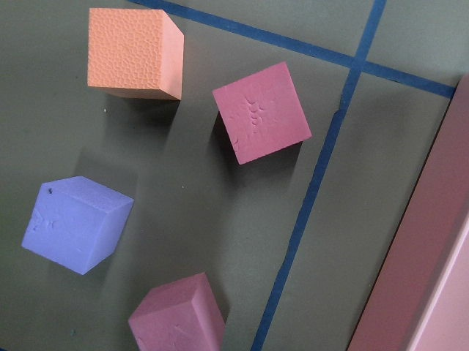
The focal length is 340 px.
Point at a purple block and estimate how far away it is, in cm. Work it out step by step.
Location: (78, 219)
Edges: (34, 206), (118, 239)
Size in the image = √((118 - 34)² + (239 - 206)²) = 90 px
True size ≈ 8.1 cm
Depth = focal length · true size / size in the image = 340 · 8.1 / 90 = 30.6 cm
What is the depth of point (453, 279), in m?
0.318
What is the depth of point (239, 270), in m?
0.337
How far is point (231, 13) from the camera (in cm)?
31.3
